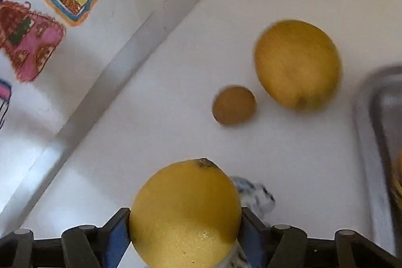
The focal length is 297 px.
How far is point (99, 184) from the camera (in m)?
0.21
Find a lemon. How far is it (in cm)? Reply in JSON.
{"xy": [184, 219], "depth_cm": 11.3}
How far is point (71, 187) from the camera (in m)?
0.22
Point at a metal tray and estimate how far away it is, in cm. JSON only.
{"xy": [375, 123], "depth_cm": 14.7}
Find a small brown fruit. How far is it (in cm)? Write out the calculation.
Location: (234, 104)
Edge pixels: (212, 106), (257, 106)
Size in the image = 257 − 212 = 45 px
Real size ≈ 2.9 cm
Depth = focal length × real size / size in the image = 297 × 2.9 / 45 = 19.1 cm
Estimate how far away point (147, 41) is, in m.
0.26
